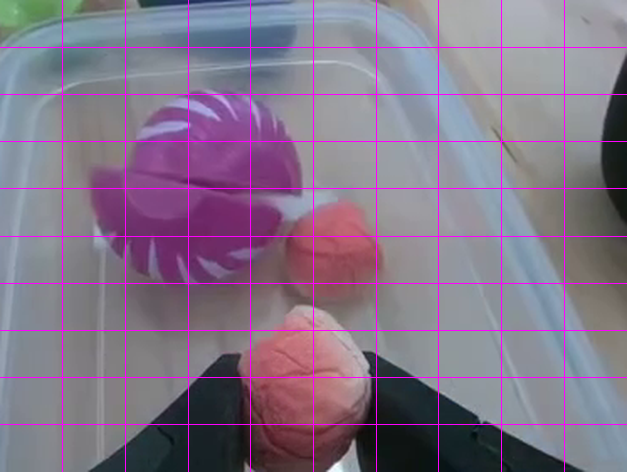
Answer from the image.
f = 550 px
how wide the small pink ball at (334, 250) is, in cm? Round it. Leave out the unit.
3
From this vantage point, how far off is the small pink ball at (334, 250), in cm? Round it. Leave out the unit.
15
